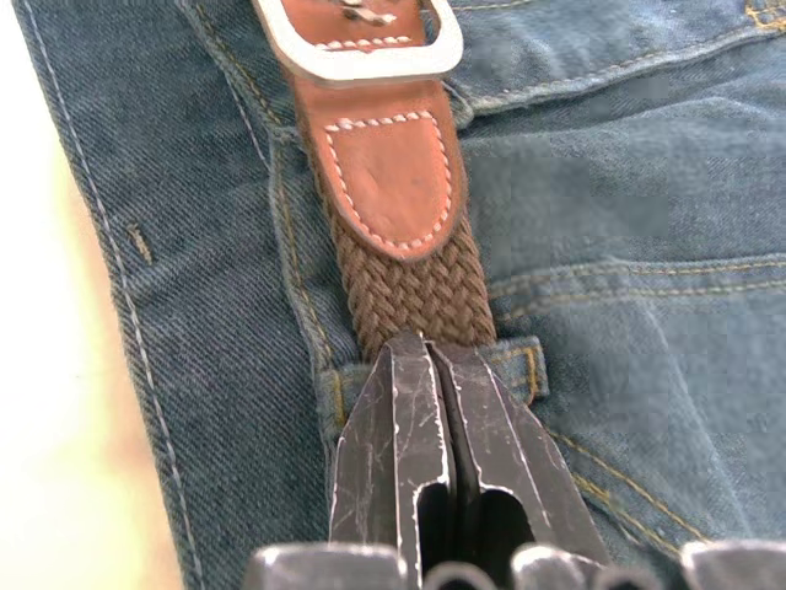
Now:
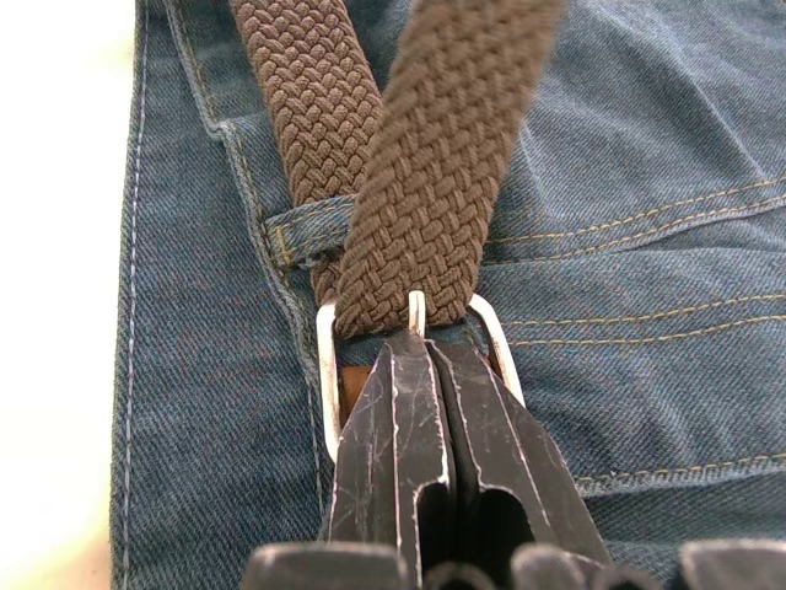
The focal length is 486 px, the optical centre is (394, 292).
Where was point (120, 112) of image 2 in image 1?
out of view
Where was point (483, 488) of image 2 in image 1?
on the gripper
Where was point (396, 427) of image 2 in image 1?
on the gripper
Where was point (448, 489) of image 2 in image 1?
on the gripper
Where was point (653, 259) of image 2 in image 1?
out of view
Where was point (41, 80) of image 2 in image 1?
out of view
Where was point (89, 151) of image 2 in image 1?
out of view
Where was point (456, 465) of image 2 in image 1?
on the gripper
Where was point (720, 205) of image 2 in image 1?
out of view
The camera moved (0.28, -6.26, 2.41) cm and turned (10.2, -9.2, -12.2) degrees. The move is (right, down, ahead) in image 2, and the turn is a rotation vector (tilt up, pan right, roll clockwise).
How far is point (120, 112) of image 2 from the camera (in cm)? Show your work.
Match in image 1: out of view, so can't triangulate
Estimated depth ~ 13.8 cm
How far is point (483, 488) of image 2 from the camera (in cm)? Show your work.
Match in image 1: it moves with the camera, so can't triangulate
Estimated depth ~ 5.8 cm
